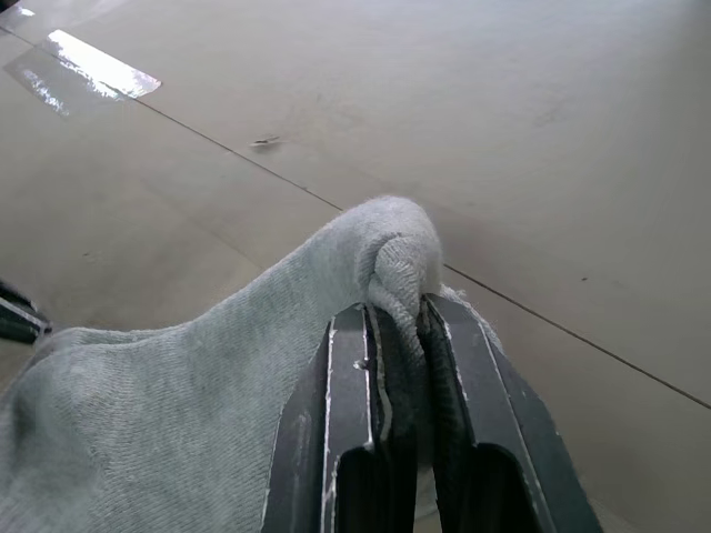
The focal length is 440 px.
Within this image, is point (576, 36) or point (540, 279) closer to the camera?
point (540, 279)

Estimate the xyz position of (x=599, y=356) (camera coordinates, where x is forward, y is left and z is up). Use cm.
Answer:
(11.3, -6.4, -2.4)

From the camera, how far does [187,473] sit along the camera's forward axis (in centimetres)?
11.1

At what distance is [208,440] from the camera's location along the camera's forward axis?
0.11m

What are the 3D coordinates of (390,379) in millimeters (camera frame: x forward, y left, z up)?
(70, -6, -18)

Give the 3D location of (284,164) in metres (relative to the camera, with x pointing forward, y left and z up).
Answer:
(0.190, 0.030, 0.044)

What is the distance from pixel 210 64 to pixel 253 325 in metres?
0.20

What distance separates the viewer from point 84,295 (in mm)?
182

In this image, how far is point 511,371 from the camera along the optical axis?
6.8 centimetres

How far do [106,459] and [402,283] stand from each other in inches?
3.85

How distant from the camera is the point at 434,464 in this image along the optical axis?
0.07 meters

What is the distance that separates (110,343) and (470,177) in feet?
0.45

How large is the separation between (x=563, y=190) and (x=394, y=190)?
0.06m

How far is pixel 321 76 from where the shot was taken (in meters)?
0.22

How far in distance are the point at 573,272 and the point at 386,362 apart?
0.08 m

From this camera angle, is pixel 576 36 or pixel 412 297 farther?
pixel 576 36

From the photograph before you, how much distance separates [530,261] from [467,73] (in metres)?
0.10

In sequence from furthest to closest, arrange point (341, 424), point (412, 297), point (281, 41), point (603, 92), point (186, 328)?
point (281, 41), point (603, 92), point (186, 328), point (412, 297), point (341, 424)

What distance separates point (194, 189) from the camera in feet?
0.65

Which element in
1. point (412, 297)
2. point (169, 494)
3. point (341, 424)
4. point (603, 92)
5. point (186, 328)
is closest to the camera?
point (341, 424)

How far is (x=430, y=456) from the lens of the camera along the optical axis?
0.233 ft

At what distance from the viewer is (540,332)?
12.0 centimetres

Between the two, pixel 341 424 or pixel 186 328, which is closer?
pixel 341 424
